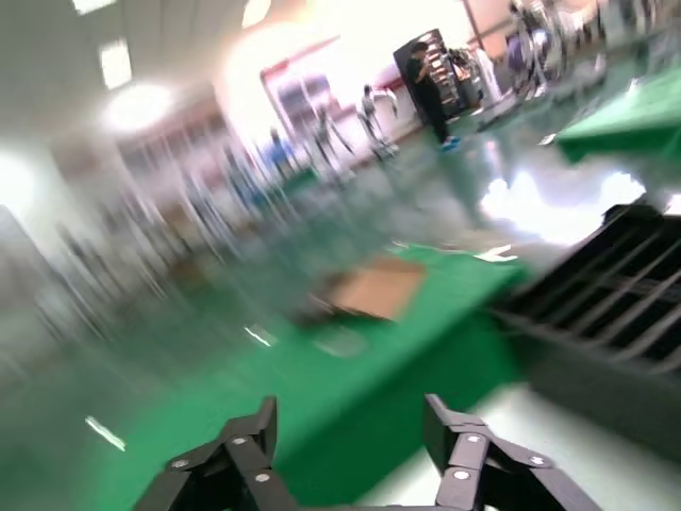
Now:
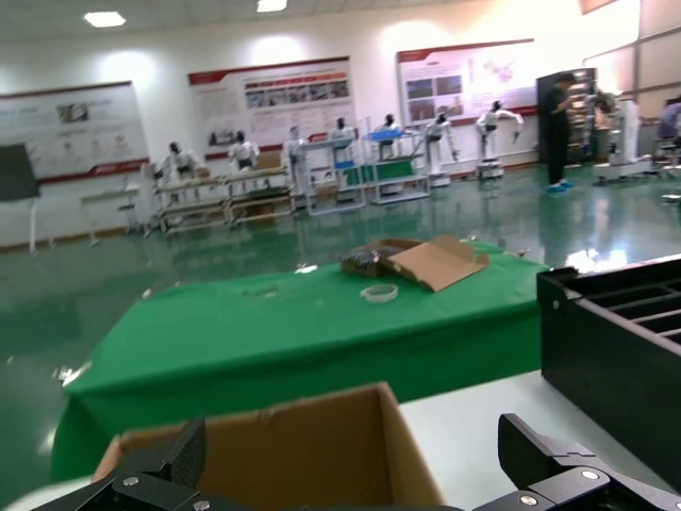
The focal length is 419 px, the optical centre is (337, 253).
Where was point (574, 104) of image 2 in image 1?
[432, 65]
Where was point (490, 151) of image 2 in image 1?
[378, 133]
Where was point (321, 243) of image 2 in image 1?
[259, 280]
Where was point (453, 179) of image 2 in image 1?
[356, 170]
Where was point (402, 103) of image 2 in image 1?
[281, 116]
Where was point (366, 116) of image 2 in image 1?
[251, 139]
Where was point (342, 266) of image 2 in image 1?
[297, 325]
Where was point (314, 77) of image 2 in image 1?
[186, 116]
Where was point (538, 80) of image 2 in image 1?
[395, 54]
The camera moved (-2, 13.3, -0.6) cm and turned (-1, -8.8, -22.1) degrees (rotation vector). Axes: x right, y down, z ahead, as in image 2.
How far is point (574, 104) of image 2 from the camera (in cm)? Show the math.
Match in image 1: (432, 65)
Lens distortion: small
Corrected for the turn = (432, 65) rotated by (1, 8.8, 22.1) degrees = (574, 110)
Parallax in y = 110 - 104 = 6 px, too small to triangulate
Depth by eye ≈ 634.7 cm
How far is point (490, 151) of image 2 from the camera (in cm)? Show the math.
Match in image 1: (378, 133)
Lens distortion: small
Corrected for the turn = (378, 133) rotated by (1, 8.8, 22.1) degrees = (489, 159)
Parallax in y = 159 - 151 = 8 px, too small to triangulate
Depth by eye ≈ 796.8 cm
